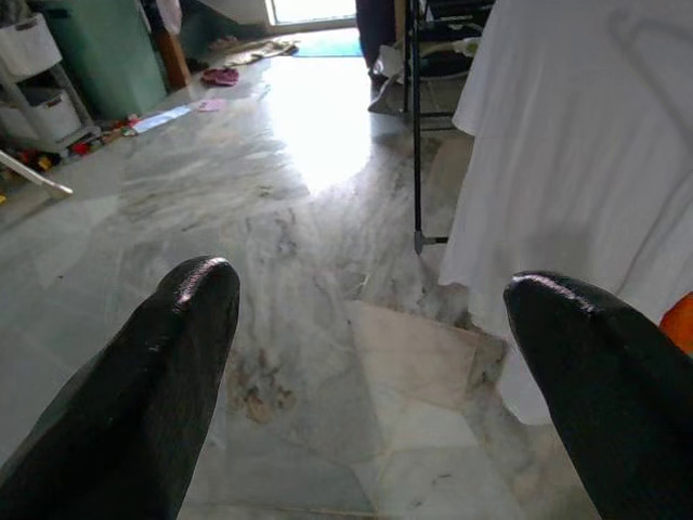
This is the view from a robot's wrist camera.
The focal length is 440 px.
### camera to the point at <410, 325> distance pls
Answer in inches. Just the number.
42

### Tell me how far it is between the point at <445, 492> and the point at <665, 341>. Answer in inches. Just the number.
34

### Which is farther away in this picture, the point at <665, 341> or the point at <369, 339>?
point at <369, 339>

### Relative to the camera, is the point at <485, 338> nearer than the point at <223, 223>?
Yes.

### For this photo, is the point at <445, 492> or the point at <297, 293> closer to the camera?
point at <445, 492>

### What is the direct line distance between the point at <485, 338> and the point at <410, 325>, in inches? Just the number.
7

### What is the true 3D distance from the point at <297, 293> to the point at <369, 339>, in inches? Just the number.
10

